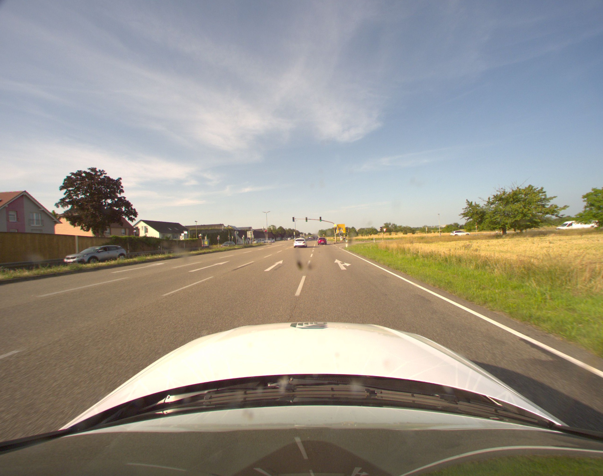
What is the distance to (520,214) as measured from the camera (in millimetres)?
28380

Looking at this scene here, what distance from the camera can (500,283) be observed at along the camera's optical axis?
604cm

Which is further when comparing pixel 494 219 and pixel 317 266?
pixel 494 219

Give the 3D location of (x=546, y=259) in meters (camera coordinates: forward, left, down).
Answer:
(7.28, -7.78, 0.73)

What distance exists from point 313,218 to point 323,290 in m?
49.8

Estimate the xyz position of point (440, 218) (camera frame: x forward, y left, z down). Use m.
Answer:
(46.95, -27.99, -3.82)

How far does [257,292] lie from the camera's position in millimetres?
6366

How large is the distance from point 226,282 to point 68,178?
3582 cm

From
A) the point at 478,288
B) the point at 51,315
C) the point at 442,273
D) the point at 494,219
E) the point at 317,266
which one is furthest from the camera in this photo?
the point at 494,219

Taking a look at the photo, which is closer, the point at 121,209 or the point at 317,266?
the point at 317,266

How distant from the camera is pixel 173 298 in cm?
600

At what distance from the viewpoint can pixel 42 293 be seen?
685cm

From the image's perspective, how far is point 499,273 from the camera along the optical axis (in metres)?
7.45

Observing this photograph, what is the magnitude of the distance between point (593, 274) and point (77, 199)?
44.9 meters

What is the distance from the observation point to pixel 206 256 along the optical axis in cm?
1973

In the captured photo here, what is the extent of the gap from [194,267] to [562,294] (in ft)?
45.3

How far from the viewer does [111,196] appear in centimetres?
2991

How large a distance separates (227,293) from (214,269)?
5395 millimetres

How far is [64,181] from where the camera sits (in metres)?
27.4

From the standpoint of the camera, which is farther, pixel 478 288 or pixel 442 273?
pixel 442 273

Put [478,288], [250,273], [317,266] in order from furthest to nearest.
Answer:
[317,266], [250,273], [478,288]

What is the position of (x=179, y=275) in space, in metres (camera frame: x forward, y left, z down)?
(9.72, 5.46, 1.66)

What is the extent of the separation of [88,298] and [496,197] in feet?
132
